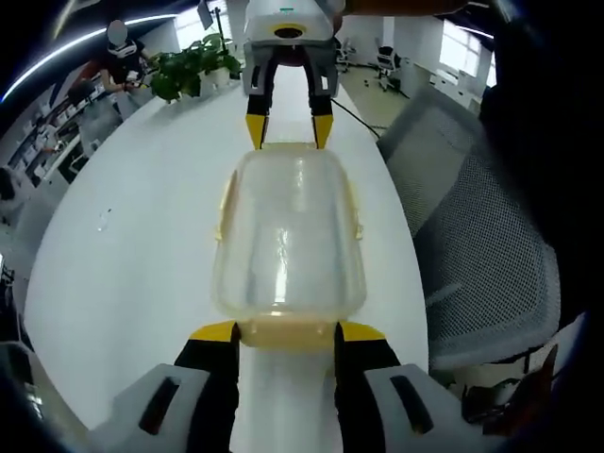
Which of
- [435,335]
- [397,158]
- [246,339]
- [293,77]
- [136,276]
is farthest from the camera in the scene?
[293,77]

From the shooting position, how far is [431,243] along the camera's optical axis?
24.7cm

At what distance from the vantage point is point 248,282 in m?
0.177

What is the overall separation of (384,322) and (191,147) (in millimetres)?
498

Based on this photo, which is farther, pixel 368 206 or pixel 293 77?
pixel 293 77

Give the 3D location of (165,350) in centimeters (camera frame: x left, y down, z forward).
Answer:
(16.2, 14.9, 17.1)

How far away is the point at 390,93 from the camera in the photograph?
8.782ft

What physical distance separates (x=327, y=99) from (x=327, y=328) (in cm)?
20.6

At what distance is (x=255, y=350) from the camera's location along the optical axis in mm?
179

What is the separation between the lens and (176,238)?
25.9 cm

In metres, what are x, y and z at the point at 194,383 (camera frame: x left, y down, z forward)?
(0.036, 0.053, 0.047)

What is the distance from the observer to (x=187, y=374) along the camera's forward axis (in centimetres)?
5.1

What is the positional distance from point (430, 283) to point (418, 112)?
316 mm

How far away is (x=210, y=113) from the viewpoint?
500 millimetres

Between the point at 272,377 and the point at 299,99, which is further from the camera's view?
the point at 299,99

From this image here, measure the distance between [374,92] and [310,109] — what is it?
3206mm

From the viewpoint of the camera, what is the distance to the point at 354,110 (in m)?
0.464
